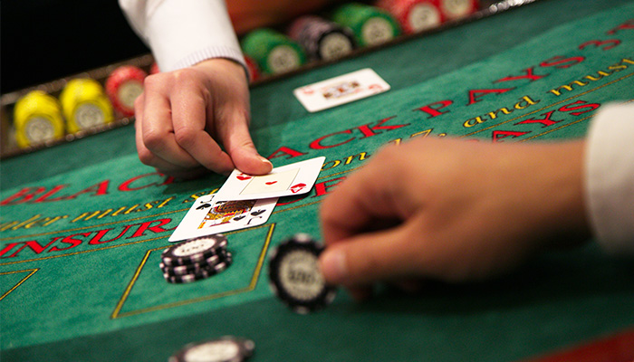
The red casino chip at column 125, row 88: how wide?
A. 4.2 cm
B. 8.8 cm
A
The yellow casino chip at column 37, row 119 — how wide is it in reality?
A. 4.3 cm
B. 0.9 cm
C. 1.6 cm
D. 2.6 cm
A
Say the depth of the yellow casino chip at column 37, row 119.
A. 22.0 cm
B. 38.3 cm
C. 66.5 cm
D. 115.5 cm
C
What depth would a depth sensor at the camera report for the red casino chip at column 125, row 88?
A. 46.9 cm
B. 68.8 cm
B
